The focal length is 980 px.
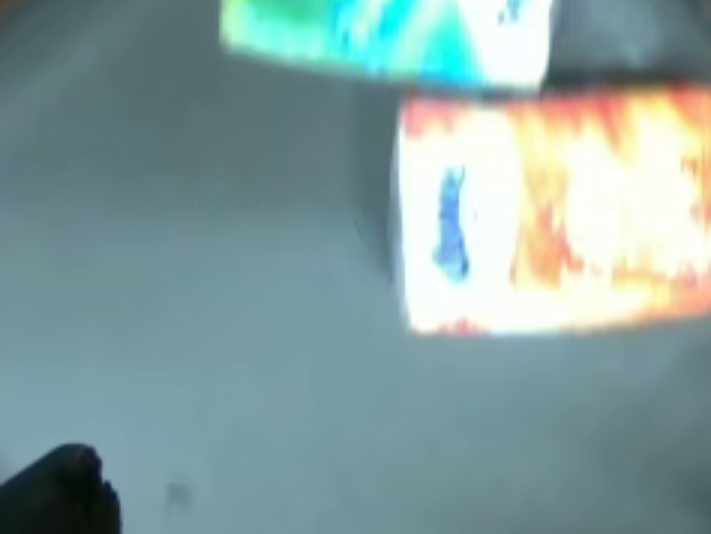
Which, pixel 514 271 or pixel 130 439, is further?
pixel 130 439

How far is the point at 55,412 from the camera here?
0.26m

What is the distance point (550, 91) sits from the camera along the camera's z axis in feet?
0.78

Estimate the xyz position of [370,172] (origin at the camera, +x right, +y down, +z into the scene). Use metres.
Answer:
(0.004, -0.024, 0.247)

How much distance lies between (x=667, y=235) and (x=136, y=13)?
0.14 meters

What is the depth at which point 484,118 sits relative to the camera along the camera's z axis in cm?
21.9

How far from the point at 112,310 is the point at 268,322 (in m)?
0.04

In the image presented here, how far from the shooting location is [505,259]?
225mm

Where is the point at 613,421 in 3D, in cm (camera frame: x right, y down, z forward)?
(6.8, 4.0, 25.6)

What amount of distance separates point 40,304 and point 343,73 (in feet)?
0.32

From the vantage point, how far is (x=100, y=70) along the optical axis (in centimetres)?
24.4

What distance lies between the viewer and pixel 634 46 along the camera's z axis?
0.769 ft

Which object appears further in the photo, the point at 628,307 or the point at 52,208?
the point at 52,208

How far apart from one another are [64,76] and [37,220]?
3.7cm

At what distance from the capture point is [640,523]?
0.26 metres

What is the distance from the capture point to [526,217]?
0.731 ft

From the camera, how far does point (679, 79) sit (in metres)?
0.23

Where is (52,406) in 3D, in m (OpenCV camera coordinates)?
(-0.076, 0.035, 0.264)

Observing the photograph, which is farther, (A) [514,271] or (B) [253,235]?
(B) [253,235]

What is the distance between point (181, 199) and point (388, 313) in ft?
0.20

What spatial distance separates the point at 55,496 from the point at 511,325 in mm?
175
